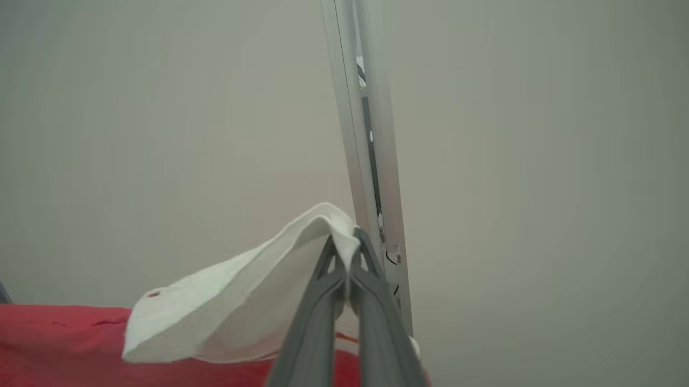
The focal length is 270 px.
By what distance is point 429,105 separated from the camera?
0.399m

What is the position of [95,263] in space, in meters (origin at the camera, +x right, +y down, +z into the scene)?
(-0.548, 0.153, 0.570)

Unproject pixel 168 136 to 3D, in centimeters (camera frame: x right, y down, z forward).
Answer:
(-32.1, -10.6, 48.4)

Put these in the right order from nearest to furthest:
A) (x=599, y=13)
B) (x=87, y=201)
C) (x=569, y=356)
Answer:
(x=599, y=13) → (x=569, y=356) → (x=87, y=201)

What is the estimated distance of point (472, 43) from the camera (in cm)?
36.7

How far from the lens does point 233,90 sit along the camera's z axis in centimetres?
44.7

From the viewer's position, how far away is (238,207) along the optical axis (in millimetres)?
488

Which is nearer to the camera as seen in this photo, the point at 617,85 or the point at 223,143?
the point at 617,85

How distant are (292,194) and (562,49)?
44.8 centimetres

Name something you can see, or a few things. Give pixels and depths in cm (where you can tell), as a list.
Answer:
- metal post (360, 135): 43.6 cm
- garment (231, 306)

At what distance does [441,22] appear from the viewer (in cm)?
37.1

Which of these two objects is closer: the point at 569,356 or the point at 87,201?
the point at 569,356

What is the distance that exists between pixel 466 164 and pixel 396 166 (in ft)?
0.346

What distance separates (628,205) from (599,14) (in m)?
0.262

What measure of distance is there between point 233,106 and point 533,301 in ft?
1.937

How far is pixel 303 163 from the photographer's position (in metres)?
0.452

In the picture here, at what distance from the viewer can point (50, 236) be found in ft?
1.889

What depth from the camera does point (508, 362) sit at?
0.450 meters
